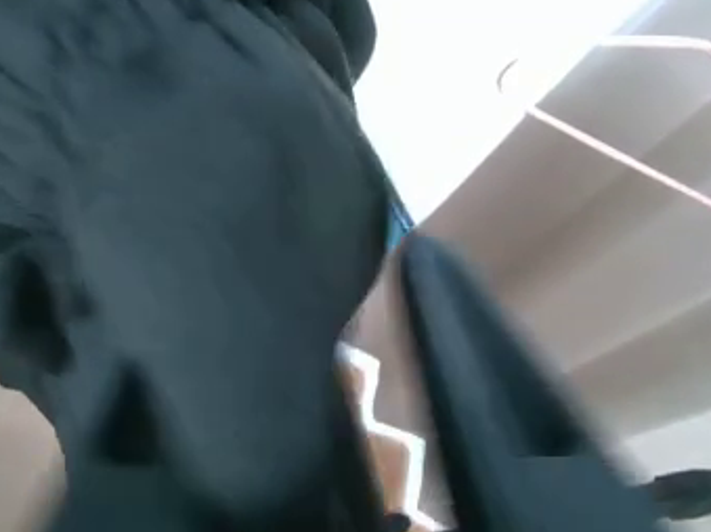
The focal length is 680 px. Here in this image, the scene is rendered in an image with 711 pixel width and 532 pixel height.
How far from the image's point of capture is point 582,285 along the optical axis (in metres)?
0.840

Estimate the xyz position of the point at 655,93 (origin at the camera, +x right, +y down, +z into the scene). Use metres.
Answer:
(0.303, -0.177, 0.739)

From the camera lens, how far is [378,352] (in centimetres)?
130.6

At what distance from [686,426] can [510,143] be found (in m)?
0.366

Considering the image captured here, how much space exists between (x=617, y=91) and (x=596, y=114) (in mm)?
35

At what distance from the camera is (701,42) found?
67.8 cm

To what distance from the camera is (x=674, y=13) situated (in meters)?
0.670

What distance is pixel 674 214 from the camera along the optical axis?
0.720 meters

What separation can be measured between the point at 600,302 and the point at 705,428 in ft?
0.597

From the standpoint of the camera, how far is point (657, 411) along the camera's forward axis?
2.598 ft

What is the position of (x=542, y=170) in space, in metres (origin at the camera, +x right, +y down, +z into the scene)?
(0.223, -0.116, 0.861)

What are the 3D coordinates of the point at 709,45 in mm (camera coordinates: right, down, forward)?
(327, -207, 679)

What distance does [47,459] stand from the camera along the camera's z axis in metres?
1.040

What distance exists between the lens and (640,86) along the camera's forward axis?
2.424ft

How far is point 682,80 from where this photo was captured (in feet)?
2.364
